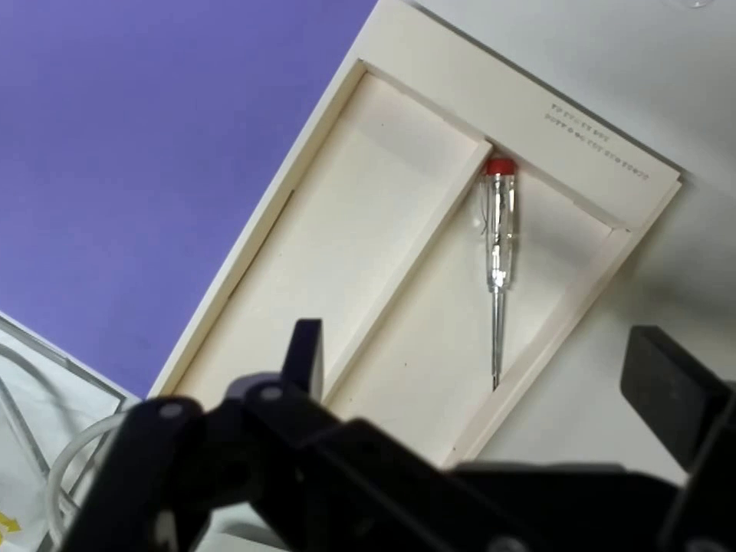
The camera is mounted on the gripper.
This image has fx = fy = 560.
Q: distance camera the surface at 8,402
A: 36cm
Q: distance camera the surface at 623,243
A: 30cm
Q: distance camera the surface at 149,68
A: 35cm
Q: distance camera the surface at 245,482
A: 12cm
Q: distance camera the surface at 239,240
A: 32cm
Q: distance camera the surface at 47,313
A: 38cm
